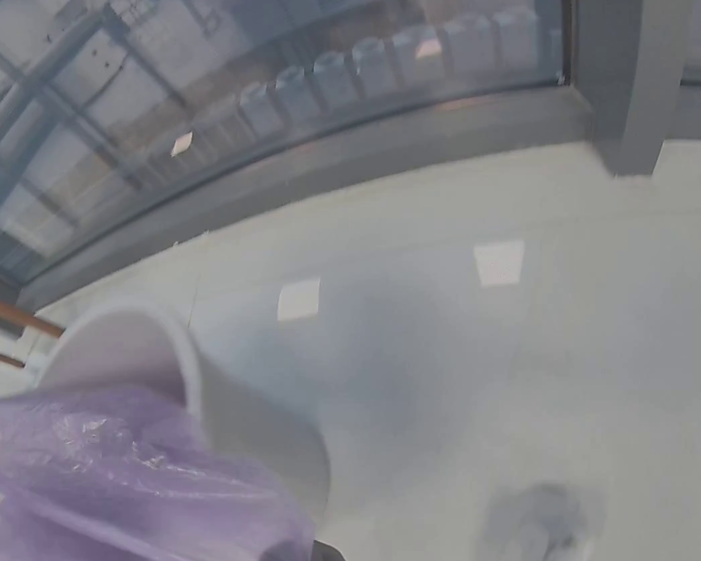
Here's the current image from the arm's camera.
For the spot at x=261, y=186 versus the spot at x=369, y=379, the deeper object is the spot at x=261, y=186.
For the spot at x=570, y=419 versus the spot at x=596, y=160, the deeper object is the spot at x=596, y=160.
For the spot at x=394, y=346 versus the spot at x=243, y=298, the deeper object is the spot at x=243, y=298.
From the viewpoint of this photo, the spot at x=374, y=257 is 451 mm away.
